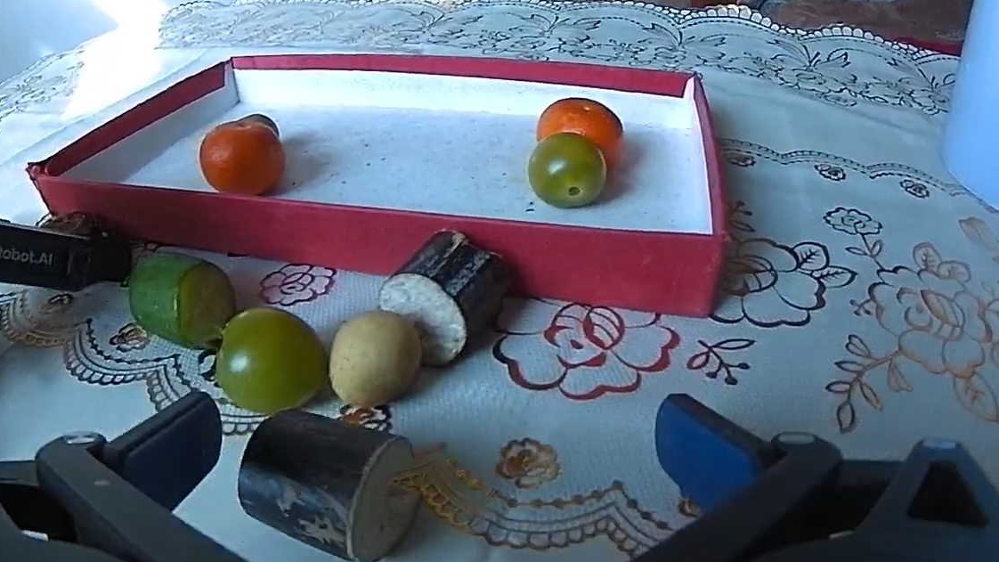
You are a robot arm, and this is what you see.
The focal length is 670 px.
Trimming one side off the image so that the dark cut cylinder @ column 316, row 478 is cut out, which side goes, the right or left?
Options: right | left

left

Under the rule 'ignore the dark cut cylinder @ column 316, row 478 unless it is the nearer of it and the green fruit @ column 272, row 365 to the lens', is the dark cut cylinder @ column 316, row 478 ignored?
Options: no | yes

no

